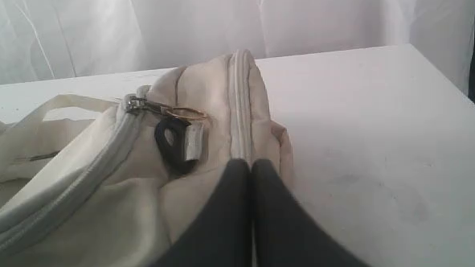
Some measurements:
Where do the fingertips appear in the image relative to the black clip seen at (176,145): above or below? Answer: In the image, the fingertips are below the black clip seen at (176,145).
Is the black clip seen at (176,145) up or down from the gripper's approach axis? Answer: It's down in the gripper's frame.
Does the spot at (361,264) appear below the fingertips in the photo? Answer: Yes.
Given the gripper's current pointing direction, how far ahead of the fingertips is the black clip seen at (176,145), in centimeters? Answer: Something like 13.8 cm.
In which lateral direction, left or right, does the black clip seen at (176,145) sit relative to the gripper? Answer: Looks like left.
